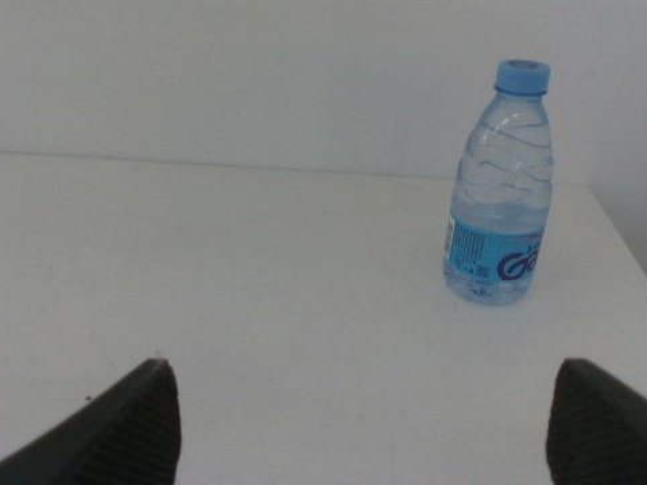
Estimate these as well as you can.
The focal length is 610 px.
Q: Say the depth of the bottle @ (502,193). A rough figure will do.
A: 39 centimeters.
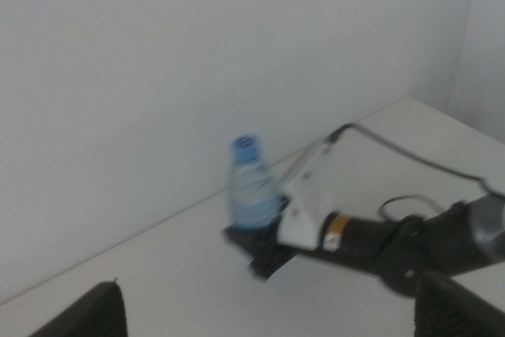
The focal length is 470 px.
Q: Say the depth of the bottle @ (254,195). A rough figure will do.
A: 52 centimeters.
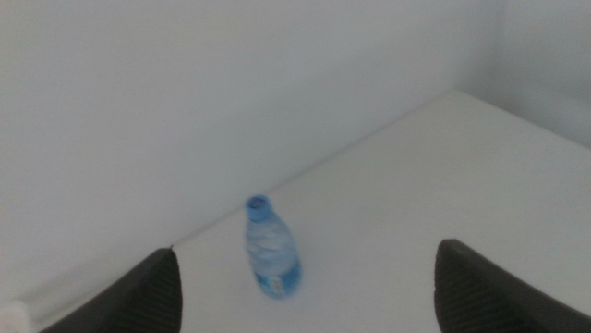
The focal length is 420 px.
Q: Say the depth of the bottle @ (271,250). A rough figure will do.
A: 52 centimeters.
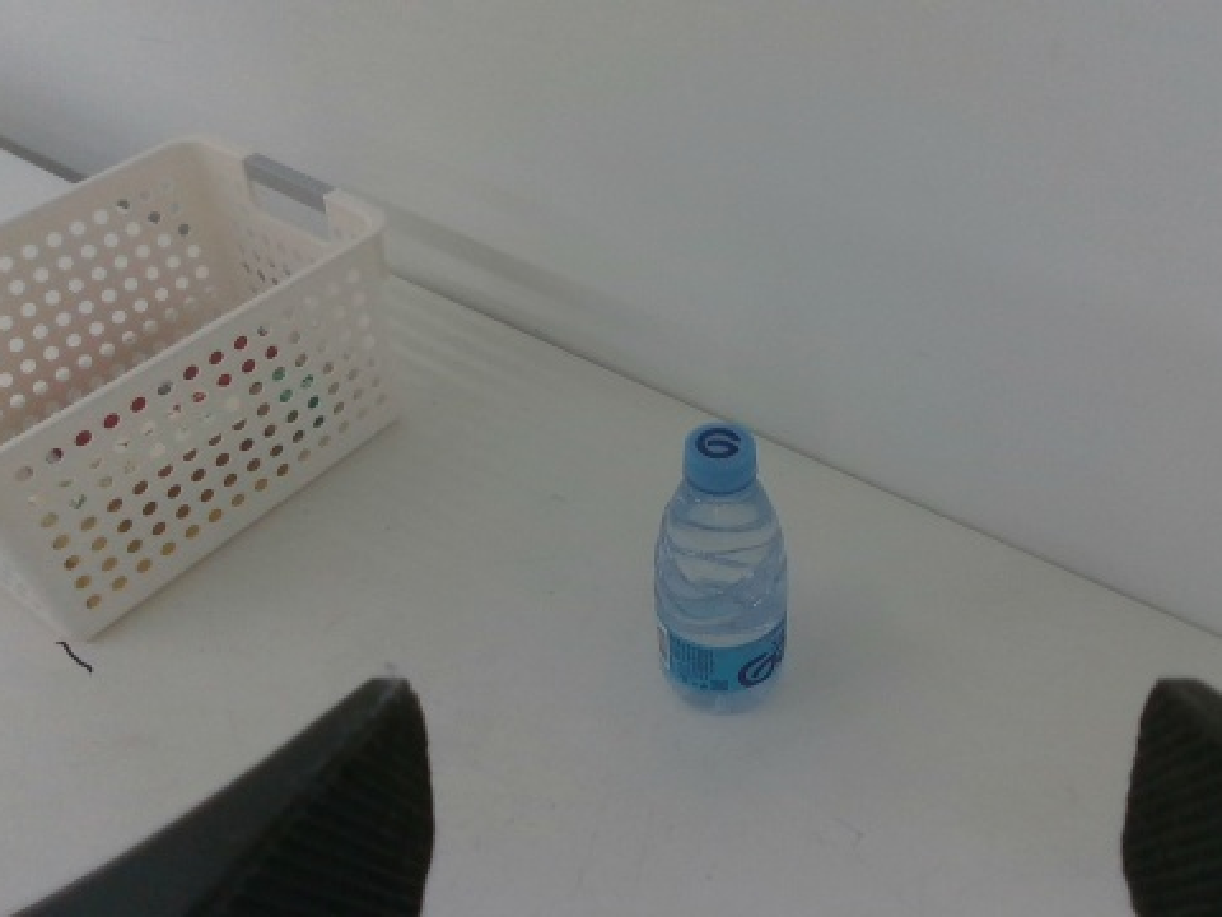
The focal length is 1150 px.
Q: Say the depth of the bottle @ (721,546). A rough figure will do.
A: 50 centimeters.
